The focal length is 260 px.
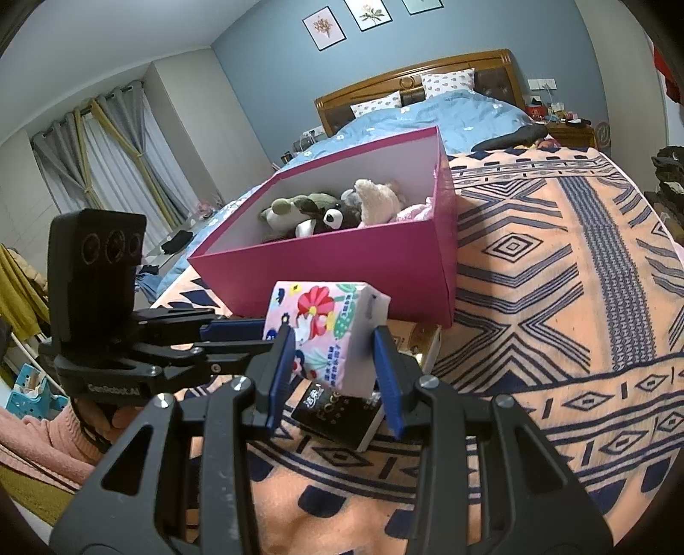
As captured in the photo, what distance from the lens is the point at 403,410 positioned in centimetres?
6.8

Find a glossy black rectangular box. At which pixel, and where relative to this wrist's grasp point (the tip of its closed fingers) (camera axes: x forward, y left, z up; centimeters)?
[338, 416], offset (3.0, -0.3, -6.6)

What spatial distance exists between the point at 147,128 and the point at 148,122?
2.68 inches

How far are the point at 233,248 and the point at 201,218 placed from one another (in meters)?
2.38

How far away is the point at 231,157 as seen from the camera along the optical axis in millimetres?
2369

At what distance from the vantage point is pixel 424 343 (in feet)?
0.56

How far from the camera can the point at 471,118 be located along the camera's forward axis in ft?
3.73

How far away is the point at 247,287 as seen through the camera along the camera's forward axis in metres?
0.27

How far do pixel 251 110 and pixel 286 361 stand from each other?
303.9cm

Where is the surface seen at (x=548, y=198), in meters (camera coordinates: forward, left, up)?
(0.245, -0.279, 0.089)

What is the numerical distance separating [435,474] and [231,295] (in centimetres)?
29.9

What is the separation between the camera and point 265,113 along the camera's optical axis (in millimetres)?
2384

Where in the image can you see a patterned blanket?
(556, 299)

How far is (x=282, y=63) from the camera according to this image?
1.93 m

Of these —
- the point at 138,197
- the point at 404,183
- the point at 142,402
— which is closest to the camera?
the point at 142,402

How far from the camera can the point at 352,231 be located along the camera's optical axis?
0.548ft

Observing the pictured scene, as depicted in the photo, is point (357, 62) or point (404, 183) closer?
point (404, 183)

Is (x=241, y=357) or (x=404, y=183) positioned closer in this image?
(x=241, y=357)

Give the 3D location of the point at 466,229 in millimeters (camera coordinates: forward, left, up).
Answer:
(278, -158, 45)
